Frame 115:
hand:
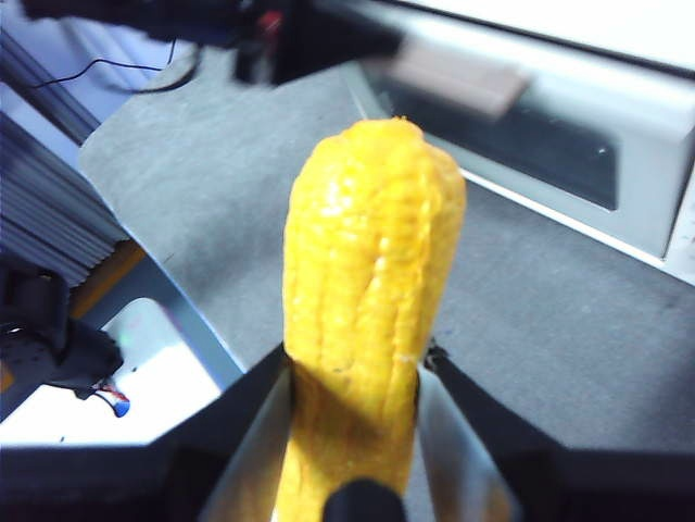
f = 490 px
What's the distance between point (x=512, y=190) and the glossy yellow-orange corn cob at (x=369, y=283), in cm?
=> 33.7 cm
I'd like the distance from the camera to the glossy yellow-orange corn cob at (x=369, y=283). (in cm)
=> 10.0 cm
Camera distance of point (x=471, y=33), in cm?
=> 28.4 cm
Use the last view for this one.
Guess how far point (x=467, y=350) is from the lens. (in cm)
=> 38.7 cm
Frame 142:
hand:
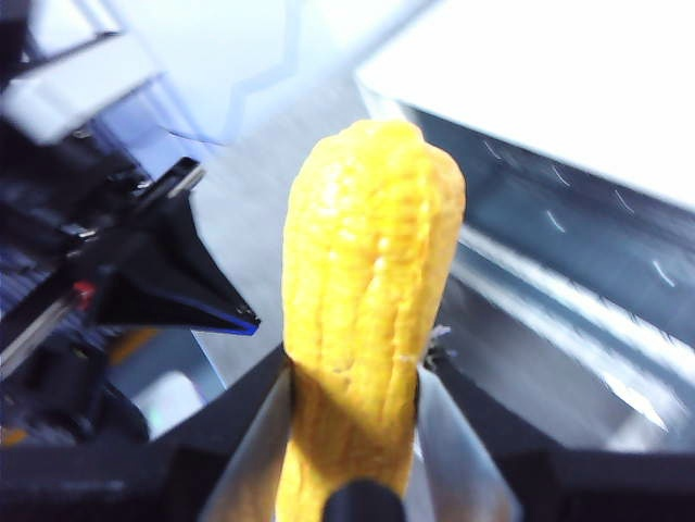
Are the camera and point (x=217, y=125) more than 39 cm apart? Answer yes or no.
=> yes
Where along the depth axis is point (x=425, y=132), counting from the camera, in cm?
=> 43.2 cm
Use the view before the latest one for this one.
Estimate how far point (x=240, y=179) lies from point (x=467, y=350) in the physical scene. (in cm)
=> 33.5 cm
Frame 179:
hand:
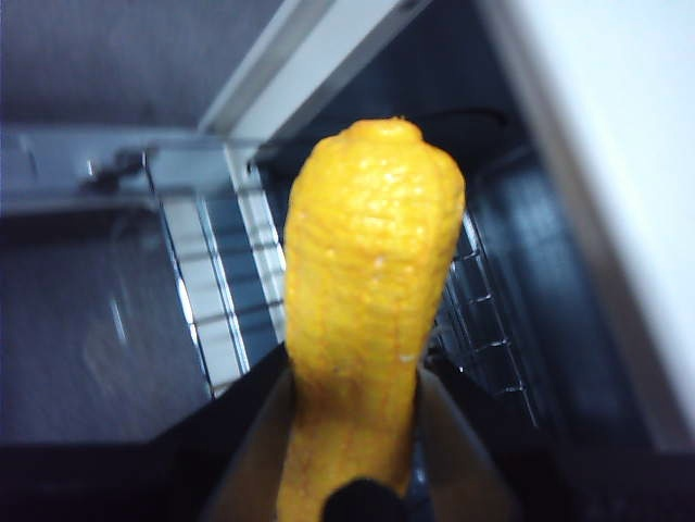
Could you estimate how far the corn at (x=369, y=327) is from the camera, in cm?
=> 9.9 cm
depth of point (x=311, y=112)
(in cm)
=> 19.9 cm
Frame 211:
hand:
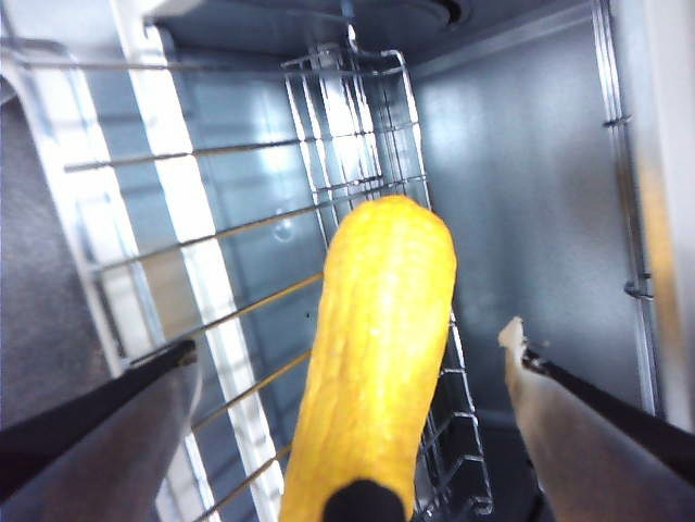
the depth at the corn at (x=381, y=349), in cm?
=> 14.3 cm
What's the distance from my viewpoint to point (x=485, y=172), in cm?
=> 29.5 cm
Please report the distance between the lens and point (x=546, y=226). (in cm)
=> 28.7 cm
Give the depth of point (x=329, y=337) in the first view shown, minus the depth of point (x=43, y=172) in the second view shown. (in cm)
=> -11.0 cm
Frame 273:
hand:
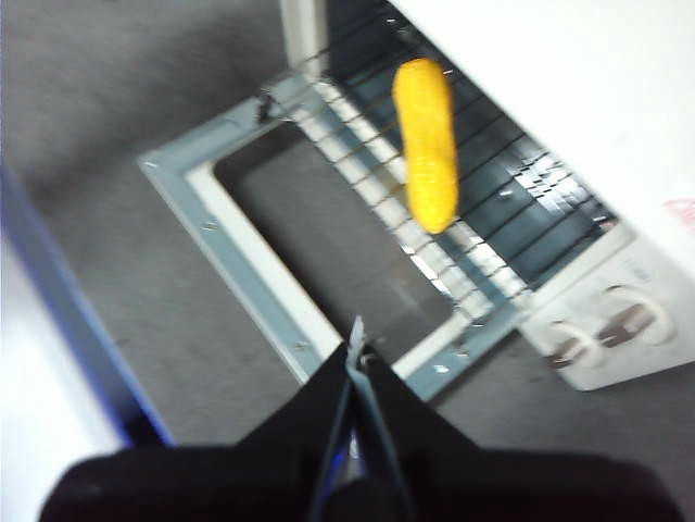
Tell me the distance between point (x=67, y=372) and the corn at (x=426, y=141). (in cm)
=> 32.0 cm
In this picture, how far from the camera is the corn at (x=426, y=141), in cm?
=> 33.4 cm
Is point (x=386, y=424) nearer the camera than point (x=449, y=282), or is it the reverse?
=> point (x=386, y=424)
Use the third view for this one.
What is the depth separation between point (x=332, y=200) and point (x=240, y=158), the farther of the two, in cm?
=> 13.0 cm
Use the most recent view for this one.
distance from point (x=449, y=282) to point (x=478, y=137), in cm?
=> 14.2 cm
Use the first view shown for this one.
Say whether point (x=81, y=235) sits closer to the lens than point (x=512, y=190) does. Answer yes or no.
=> no
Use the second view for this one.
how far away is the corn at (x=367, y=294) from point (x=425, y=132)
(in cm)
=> 35.7 cm
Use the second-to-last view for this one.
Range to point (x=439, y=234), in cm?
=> 15.8 cm
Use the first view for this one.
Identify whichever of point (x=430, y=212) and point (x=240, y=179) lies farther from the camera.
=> point (x=240, y=179)
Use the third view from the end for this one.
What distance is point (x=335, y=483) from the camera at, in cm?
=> 11.0 cm
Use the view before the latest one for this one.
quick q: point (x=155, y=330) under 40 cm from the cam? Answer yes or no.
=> yes
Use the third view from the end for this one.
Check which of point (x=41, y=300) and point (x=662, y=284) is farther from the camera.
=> point (x=41, y=300)
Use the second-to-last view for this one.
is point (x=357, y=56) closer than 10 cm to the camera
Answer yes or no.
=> no
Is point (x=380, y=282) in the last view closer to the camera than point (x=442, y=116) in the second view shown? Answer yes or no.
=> no
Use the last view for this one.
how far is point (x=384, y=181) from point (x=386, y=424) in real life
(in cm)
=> 34.6 cm
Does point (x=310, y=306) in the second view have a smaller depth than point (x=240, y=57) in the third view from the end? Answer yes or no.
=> yes
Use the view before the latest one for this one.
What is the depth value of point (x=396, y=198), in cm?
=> 16.6 cm
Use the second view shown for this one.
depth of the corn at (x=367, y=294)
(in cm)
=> 10.0 cm
